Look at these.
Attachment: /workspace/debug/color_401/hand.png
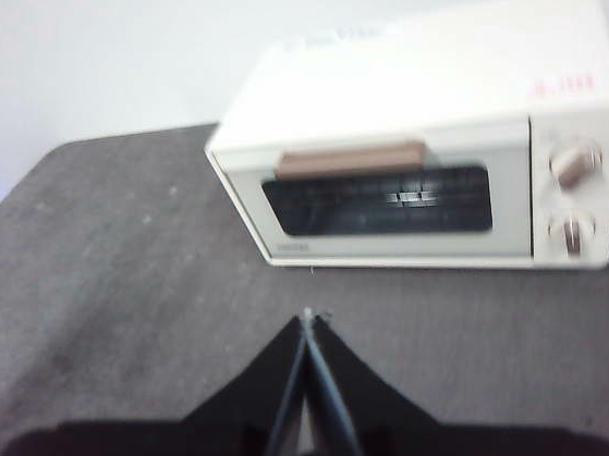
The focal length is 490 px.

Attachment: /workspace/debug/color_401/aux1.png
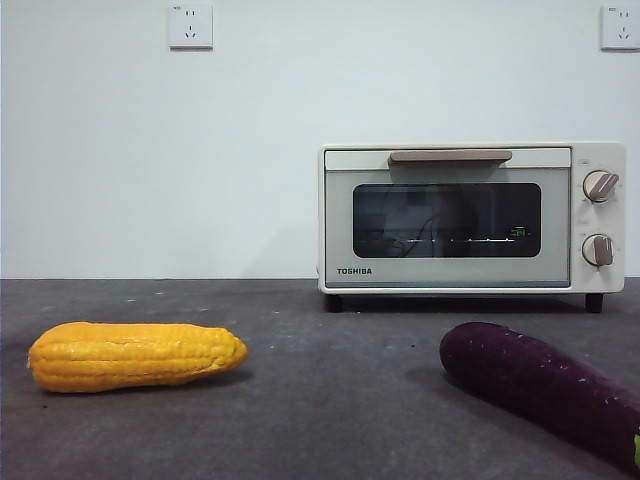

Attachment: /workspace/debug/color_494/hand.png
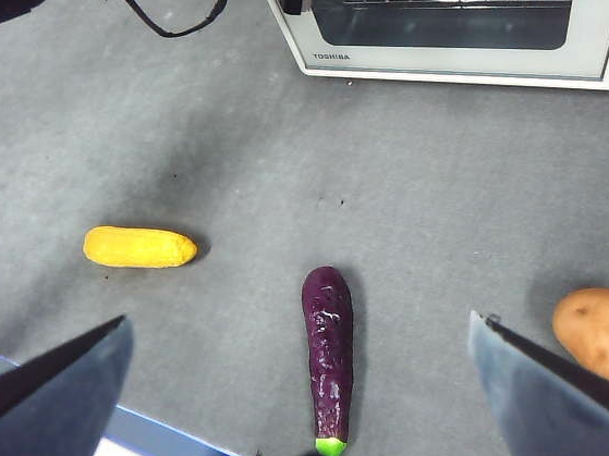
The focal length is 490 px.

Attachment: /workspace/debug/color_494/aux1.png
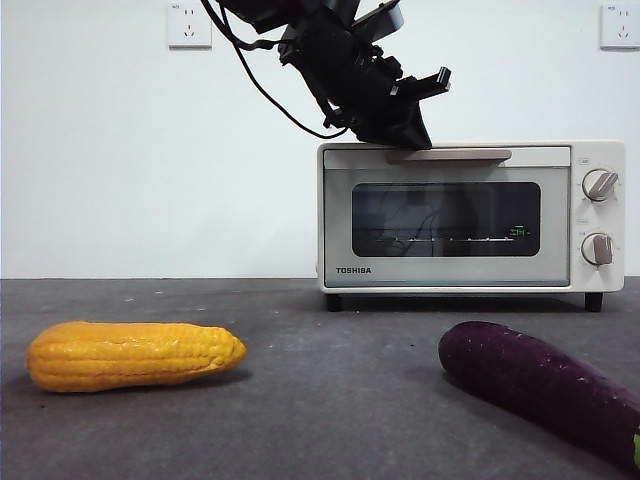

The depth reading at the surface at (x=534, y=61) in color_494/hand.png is 0.439 metres.
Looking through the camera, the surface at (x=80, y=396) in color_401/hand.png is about 0.583 metres away.
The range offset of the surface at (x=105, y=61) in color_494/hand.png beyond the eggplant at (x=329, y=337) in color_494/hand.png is 0.315 metres.
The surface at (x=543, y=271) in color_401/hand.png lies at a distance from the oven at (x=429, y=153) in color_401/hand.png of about 0.197 metres.
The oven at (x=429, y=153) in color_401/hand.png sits 0.424 metres from the camera.
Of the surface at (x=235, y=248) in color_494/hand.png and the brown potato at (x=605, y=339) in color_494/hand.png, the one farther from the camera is the surface at (x=235, y=248) in color_494/hand.png.
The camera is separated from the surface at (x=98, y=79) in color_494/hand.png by 0.712 metres.
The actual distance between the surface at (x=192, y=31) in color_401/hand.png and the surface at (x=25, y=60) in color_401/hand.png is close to 0.372 metres.
